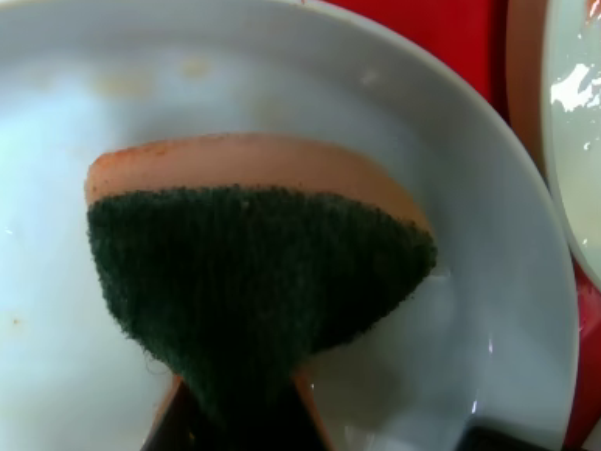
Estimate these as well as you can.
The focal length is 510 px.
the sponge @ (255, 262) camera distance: 7.1 centimeters.
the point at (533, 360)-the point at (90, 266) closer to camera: The point at (90, 266).
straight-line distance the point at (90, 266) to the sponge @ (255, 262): 4.0 centimeters.
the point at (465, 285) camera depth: 12.8 centimeters.
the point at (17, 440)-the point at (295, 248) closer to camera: The point at (295, 248).
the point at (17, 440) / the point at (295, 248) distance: 7.2 centimeters.
